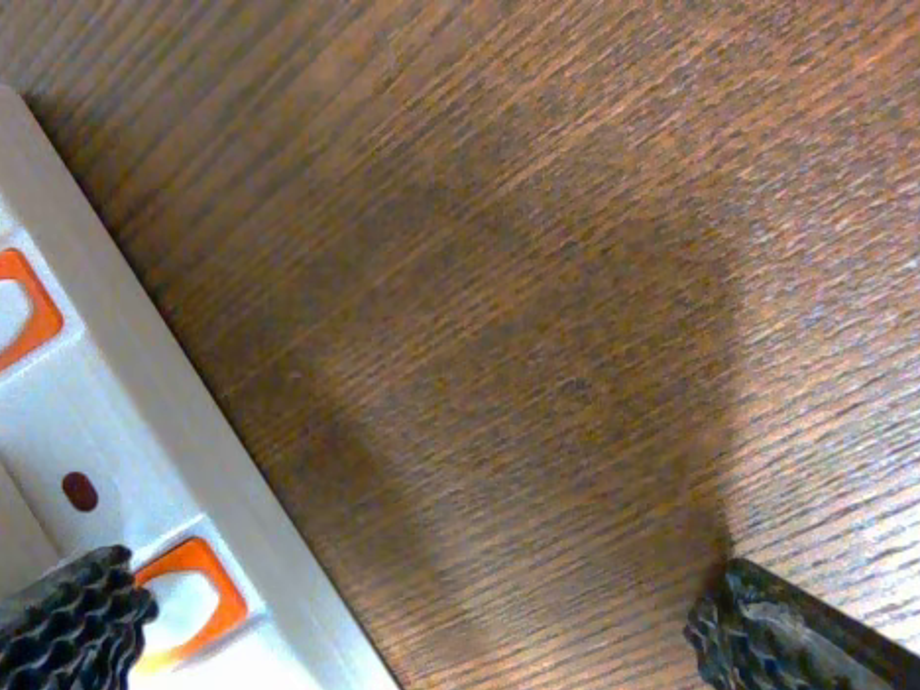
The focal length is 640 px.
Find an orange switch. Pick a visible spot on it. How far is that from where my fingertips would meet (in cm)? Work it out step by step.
Where the fingertips would meet: at (427, 586), depth ≈ 9.5 cm
Orange switch: at (187, 580), depth ≈ 10.0 cm
Forward = object depth − fingertip depth = 10.0 − 9.5 = 0.5 cm
Right of the fingertips ≈ -3.8 cm
Down from the fingertips ≈ 0.1 cm
Distance = √(forward² + right² + down²) = √(0.5² + (-3.8)² + 0.1²) = 3.8 cm
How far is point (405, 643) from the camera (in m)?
0.118
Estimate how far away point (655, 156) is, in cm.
8.9
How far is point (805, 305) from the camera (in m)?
0.087
